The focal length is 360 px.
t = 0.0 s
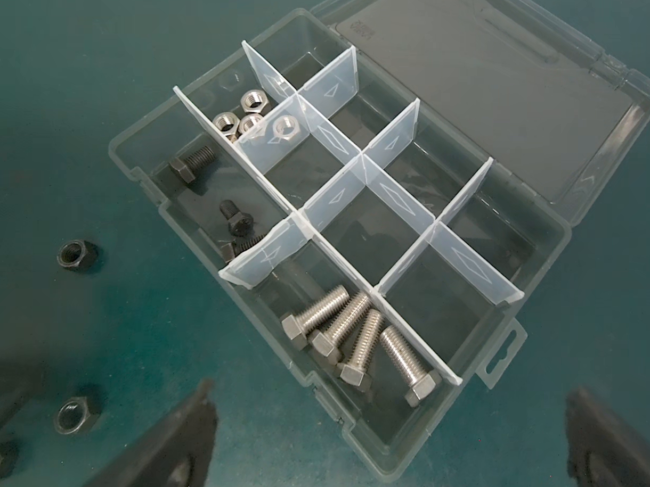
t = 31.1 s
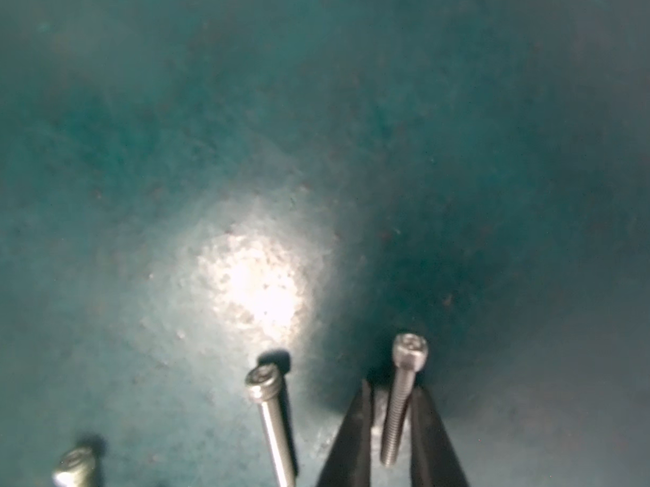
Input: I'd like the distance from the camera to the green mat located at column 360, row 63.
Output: 79 millimeters
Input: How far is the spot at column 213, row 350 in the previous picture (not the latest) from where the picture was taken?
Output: 297 millimeters
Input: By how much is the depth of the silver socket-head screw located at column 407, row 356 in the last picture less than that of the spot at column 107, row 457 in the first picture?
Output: 195 millimeters
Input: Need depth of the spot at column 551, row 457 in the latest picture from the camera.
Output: 97 millimeters
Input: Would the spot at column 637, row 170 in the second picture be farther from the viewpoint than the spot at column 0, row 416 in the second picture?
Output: nope
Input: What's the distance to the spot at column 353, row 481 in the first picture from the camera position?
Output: 257 millimeters
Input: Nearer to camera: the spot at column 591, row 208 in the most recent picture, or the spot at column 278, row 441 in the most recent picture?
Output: the spot at column 591, row 208 in the most recent picture
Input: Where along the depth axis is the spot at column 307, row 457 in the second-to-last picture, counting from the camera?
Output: 265 millimeters
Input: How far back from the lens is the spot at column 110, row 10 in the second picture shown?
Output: 88 millimeters
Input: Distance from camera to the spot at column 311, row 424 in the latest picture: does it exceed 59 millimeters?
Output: yep
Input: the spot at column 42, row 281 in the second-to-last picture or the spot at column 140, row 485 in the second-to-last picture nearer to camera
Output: the spot at column 140, row 485 in the second-to-last picture
